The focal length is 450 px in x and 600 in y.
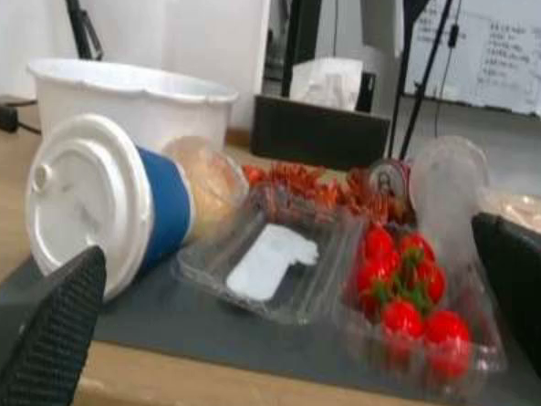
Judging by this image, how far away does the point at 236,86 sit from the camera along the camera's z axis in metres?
0.770

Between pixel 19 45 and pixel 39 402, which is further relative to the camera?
pixel 19 45

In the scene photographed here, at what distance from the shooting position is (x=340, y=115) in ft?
2.326

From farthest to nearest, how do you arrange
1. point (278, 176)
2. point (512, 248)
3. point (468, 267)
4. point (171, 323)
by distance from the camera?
point (278, 176)
point (468, 267)
point (171, 323)
point (512, 248)

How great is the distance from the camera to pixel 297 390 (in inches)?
9.24

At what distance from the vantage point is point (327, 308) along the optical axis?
25.7cm

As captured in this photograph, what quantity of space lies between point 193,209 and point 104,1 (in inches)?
21.71

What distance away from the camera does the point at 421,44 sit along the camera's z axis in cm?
250.4

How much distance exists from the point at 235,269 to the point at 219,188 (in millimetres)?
69

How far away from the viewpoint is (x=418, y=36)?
8.177ft

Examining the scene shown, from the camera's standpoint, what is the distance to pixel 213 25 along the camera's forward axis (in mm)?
745

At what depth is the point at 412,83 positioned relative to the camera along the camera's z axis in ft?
8.361

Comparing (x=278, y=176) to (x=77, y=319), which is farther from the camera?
(x=278, y=176)

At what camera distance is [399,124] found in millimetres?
2741

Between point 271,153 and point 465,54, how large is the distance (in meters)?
2.160

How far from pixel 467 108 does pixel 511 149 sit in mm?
563

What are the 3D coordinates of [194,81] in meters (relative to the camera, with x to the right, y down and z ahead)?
(-0.095, -0.114, 0.557)

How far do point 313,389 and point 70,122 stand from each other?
0.594 feet

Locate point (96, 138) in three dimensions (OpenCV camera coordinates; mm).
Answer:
(-101, -28, 254)

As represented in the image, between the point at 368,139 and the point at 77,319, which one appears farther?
the point at 368,139

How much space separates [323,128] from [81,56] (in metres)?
0.381

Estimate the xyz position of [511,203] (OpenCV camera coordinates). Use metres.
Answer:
(0.217, 0.000, 0.409)

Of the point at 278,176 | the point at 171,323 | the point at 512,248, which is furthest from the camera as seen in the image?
the point at 278,176
